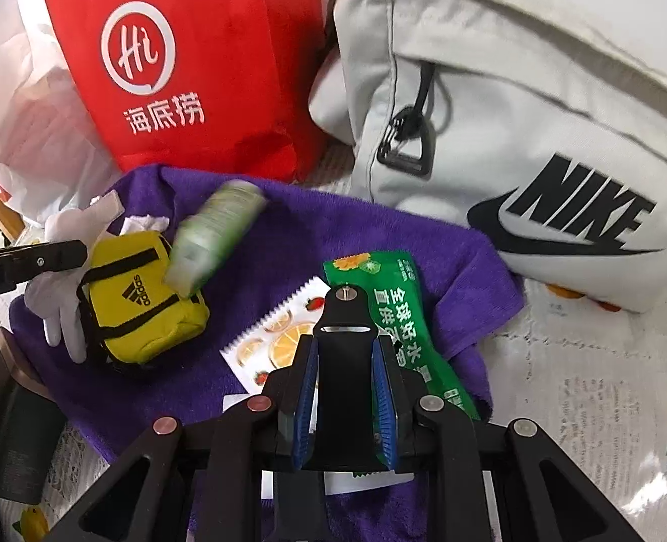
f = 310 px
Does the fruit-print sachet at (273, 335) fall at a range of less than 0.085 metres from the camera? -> no
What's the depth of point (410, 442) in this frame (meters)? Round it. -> 0.07 metres
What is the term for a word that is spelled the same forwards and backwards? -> Such a word is called a palindrome.
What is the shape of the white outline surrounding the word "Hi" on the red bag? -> Roughly circular
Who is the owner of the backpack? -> The photo cannot show that.
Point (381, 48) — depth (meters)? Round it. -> 0.14 metres
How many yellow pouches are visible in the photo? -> One
